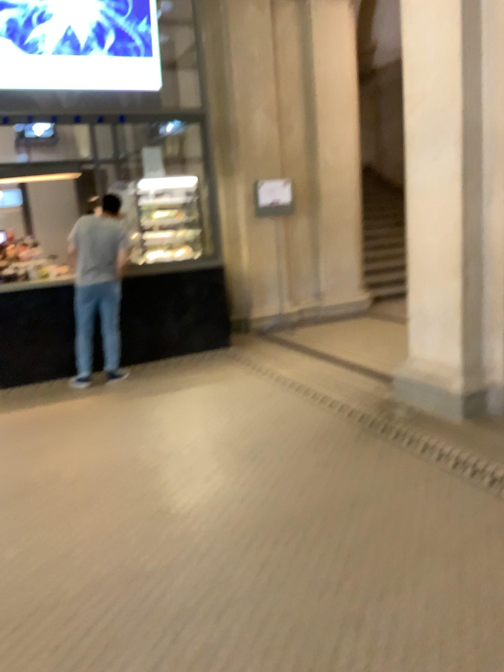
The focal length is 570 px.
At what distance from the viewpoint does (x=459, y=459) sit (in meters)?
3.20

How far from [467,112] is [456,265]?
37.5 inches

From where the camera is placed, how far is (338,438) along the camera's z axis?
144 inches

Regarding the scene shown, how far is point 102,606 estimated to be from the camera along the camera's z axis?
221 cm

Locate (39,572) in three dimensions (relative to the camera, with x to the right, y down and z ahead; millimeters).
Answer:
(-928, 1034, 2457)

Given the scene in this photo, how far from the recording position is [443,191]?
3723 millimetres

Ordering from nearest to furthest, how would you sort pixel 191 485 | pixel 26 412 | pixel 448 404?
1. pixel 191 485
2. pixel 448 404
3. pixel 26 412

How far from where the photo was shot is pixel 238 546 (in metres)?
2.55

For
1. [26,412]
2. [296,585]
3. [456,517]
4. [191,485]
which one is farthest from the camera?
[26,412]

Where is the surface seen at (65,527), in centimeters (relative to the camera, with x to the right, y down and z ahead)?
(-93, 96, 281)

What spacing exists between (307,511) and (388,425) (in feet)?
4.02

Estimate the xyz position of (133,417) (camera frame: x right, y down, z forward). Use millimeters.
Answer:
(-916, 641, 4352)

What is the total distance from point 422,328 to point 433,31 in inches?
75.7

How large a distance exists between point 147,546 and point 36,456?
148 cm

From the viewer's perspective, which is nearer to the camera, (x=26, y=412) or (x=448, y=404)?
(x=448, y=404)

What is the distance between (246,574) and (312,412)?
1.92 metres

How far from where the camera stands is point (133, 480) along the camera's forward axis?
10.7 ft

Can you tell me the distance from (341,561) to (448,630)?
1.71ft

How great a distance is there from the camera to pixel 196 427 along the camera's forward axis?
13.2 feet

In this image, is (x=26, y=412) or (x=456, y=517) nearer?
(x=456, y=517)

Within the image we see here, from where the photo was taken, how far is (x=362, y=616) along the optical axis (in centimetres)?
205

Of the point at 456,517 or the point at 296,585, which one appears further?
the point at 456,517

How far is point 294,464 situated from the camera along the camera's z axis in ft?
10.9
